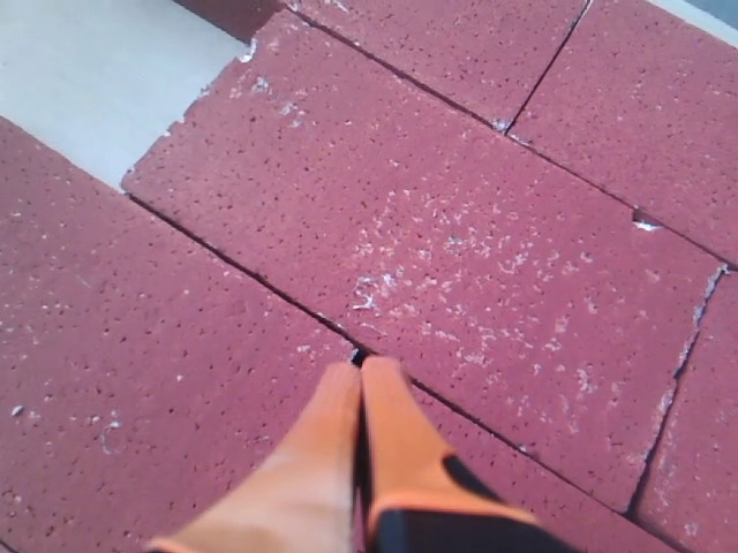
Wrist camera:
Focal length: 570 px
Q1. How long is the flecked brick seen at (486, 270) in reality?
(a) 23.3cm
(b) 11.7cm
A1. a

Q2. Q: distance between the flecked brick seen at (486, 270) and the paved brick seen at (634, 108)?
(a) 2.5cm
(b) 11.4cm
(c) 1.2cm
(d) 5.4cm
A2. b

